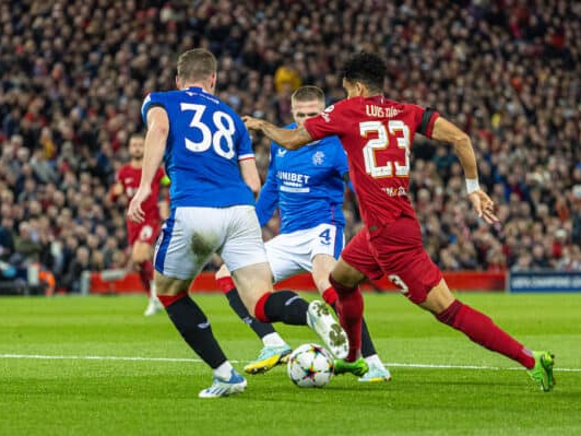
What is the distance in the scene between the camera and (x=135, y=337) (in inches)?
1221

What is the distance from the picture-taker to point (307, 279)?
58.6 meters

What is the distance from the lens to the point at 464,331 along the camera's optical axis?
18.1m

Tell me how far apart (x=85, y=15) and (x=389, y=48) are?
35.2 feet

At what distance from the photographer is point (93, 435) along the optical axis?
13951mm

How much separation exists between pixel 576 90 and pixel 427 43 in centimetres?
468

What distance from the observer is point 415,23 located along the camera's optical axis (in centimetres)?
7230

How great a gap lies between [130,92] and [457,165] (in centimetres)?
926

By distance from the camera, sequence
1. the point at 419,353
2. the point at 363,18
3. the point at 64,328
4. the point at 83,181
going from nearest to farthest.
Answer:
the point at 419,353, the point at 64,328, the point at 83,181, the point at 363,18

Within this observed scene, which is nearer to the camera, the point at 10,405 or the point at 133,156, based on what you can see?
the point at 10,405

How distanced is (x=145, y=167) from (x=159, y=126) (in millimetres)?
420

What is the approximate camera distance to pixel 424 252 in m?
18.5

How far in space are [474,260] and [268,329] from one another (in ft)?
131

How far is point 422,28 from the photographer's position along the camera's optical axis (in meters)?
72.0

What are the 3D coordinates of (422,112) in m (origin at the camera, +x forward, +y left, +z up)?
(18.64, -0.95, 0.76)

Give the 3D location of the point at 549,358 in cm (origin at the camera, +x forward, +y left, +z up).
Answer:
(1762, -177, -96)

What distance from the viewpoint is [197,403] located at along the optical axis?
16.8 m

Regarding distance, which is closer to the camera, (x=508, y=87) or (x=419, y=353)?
(x=419, y=353)

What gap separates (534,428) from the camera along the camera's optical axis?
47.0 ft

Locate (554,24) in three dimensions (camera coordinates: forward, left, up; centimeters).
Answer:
(7646, -781, 573)

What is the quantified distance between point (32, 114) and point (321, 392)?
39232 mm

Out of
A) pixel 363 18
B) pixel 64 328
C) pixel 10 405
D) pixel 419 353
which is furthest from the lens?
pixel 363 18

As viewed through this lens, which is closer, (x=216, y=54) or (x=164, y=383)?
(x=164, y=383)
